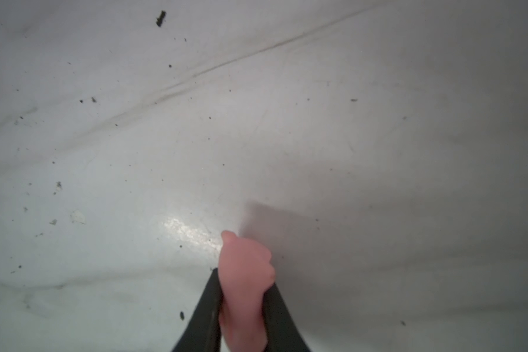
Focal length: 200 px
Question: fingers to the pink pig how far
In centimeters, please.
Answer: 2.0 centimeters

